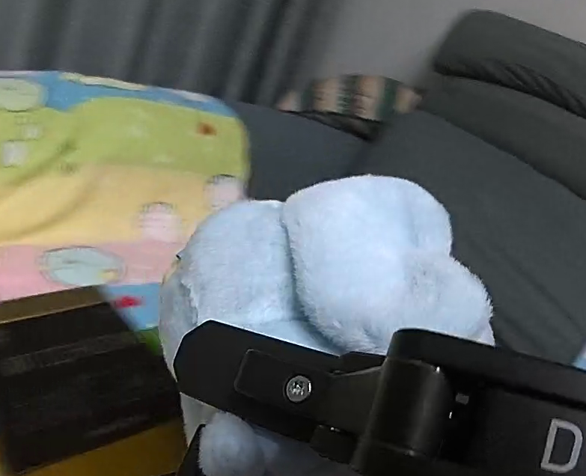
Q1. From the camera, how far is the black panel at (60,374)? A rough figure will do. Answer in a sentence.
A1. The camera is 22cm from the black panel at (60,374).

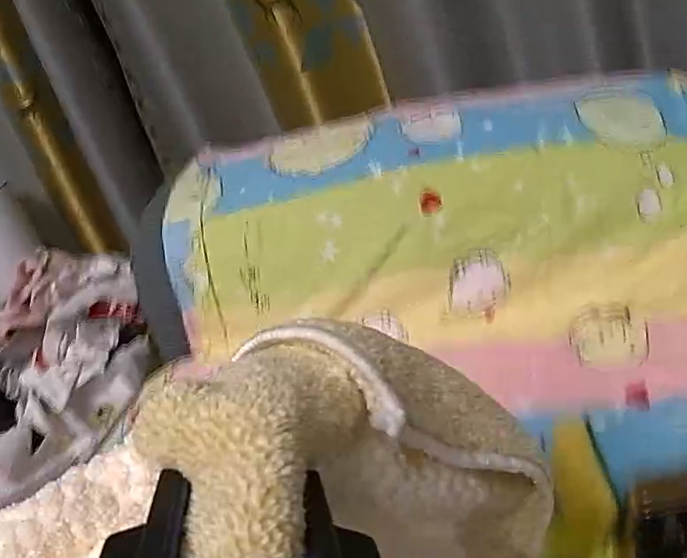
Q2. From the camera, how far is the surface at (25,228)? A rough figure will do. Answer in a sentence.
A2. The camera is 104cm from the surface at (25,228).

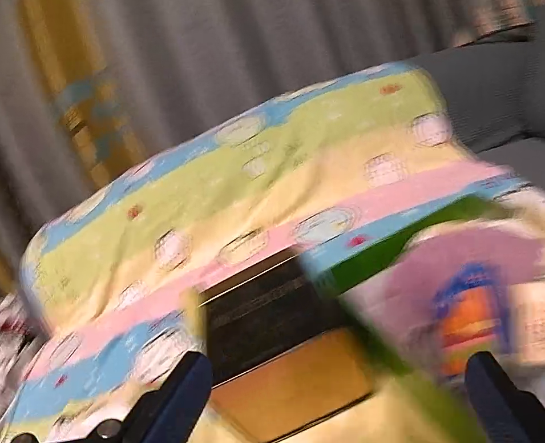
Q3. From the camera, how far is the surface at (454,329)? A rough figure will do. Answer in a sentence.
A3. The camera is 18cm from the surface at (454,329).

